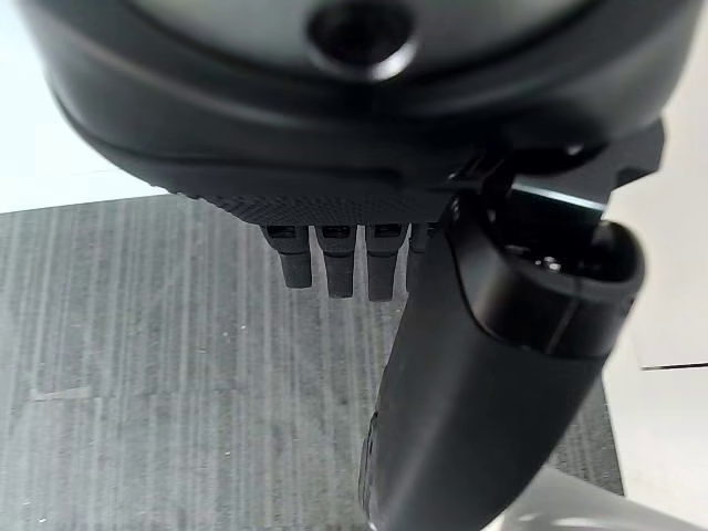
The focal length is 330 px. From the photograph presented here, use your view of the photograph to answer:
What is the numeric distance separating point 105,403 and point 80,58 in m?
0.72

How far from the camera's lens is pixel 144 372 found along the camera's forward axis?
0.58m

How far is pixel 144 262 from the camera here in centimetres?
62.0

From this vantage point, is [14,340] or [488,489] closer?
[488,489]

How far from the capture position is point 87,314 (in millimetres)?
607

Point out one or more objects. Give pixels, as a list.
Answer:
- floor (165, 388)

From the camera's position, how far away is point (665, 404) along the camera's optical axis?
0.42 meters

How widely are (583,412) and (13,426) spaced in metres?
0.99

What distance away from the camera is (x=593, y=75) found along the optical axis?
0.04 meters

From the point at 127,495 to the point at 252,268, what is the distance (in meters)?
0.43

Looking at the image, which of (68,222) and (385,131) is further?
(68,222)

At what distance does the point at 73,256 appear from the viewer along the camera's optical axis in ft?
2.06

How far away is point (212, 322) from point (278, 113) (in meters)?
0.61

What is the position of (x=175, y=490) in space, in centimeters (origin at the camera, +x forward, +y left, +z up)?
(55.3, 32.1, -35.1)

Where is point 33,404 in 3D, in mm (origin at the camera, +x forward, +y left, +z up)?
(583, 594, -222)

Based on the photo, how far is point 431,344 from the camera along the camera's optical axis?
6.5 cm

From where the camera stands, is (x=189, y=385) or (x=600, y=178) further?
(x=189, y=385)

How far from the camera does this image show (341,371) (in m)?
0.59
